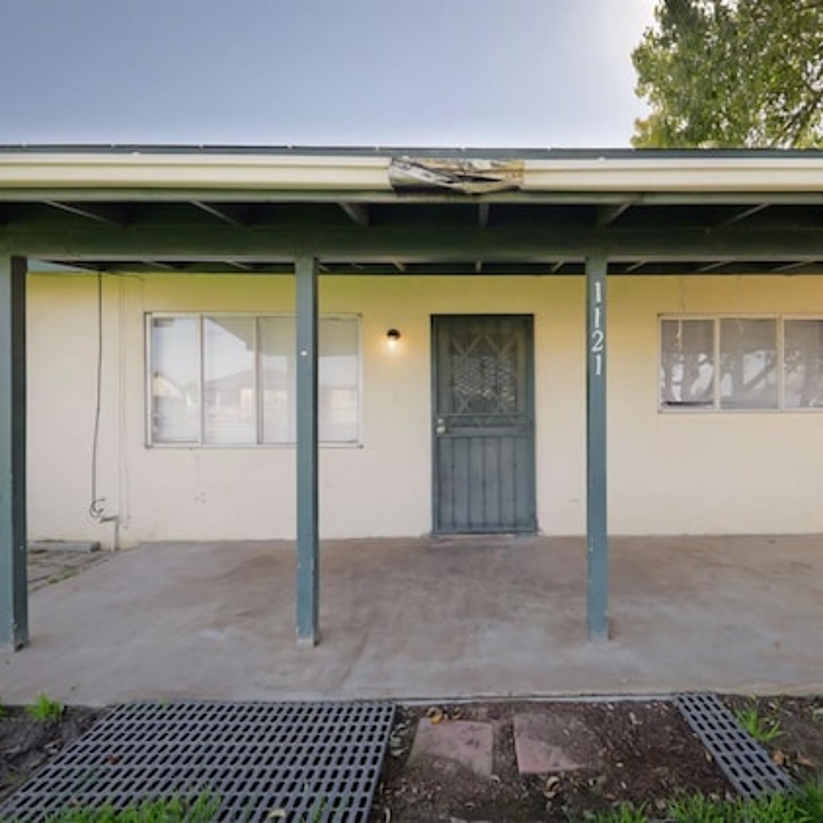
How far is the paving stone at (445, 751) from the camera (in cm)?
211.1
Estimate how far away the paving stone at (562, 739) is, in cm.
209.2
